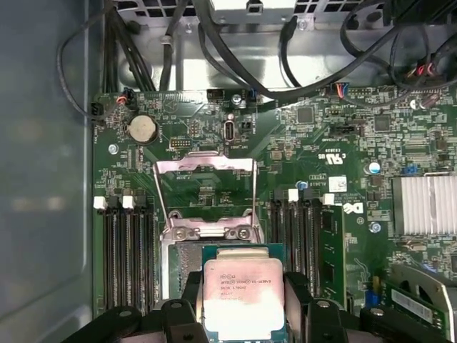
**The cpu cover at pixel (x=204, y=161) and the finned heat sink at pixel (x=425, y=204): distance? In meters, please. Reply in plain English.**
About 0.163 m.

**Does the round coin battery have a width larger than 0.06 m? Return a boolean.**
false

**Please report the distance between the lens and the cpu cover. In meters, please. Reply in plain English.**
Its depth is about 0.214 m.

